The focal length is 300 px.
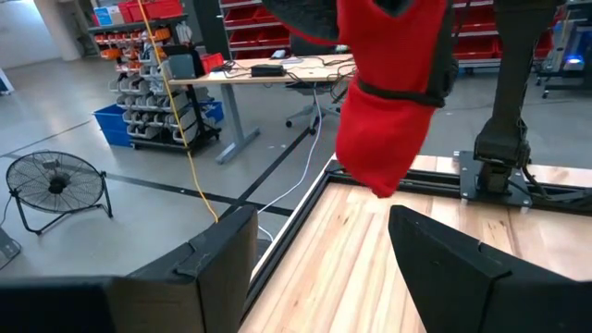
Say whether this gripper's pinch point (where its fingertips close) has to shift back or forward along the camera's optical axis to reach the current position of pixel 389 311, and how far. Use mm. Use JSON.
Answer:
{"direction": "forward", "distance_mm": 340}

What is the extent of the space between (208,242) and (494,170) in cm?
67.4

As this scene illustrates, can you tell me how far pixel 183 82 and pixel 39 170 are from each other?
1.200m

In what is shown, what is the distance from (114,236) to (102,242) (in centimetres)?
7.9

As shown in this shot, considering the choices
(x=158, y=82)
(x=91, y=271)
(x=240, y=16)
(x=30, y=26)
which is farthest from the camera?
(x=30, y=26)

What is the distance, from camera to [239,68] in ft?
8.050

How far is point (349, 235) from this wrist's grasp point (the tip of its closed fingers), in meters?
0.512

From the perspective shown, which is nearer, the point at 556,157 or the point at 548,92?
the point at 556,157

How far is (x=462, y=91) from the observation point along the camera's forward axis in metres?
3.714

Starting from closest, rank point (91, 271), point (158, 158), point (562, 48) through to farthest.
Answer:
point (91, 271) → point (158, 158) → point (562, 48)

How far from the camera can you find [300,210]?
0.667 m

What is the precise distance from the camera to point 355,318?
448mm

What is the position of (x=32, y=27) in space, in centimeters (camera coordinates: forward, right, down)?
(556.4, -498.0, -266.1)

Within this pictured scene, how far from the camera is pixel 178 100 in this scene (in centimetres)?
274.9

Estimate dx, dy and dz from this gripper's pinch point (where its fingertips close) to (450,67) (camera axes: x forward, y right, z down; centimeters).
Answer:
(7.3, 8.4, -8.2)

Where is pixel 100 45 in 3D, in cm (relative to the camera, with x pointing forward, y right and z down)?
(286.5, -191.7, -119.4)

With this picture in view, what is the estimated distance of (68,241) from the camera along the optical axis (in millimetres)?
2057

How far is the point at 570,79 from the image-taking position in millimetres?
3295

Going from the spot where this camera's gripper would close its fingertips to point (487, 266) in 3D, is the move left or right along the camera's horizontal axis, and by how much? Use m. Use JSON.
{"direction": "right", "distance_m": 0.029}

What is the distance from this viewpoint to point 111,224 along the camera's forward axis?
85.87 inches

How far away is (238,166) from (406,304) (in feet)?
7.852

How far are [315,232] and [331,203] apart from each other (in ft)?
0.324

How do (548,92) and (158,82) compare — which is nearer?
(158,82)

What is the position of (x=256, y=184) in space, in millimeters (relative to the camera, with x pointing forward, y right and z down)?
(2424, -337, 124)

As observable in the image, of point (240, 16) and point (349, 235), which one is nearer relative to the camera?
point (349, 235)

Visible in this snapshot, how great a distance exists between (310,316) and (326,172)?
39.3cm

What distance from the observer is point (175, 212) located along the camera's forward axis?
87.12 inches
